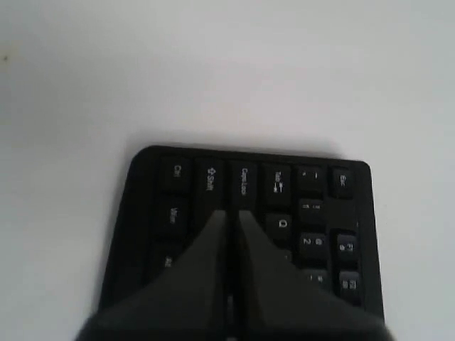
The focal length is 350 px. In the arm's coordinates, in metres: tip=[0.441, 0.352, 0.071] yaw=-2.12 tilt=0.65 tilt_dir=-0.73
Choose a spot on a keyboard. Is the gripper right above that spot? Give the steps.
Keyboard: pixel (310, 202)
Spot straight below the gripper: (207, 255)
Gap right in the image ≈ 0.054 m
Gap up in the image ≈ 0.028 m
Image right, in the arm's axes = (cos(yaw), sin(yaw)) = (cos(-2.12), sin(-2.12)) = (-0.522, -0.853)
Image up, in the arm's axes = (-sin(yaw), cos(yaw)) = (0.853, -0.522)
Move = gap right × image right + gap up × image up = 0.054 × (-0.522, -0.853) + 0.028 × (0.853, -0.522) = (-0.004, -0.061) m
New position = tip + move = (0.441, 0.352) + (-0.004, -0.061) = (0.437, 0.291) m
Length of the move = √((-0.004)² + (-0.061)²) = 0.061 m
Lined up (within 0.02 m)? 0.061 ≥ 0.02, so no
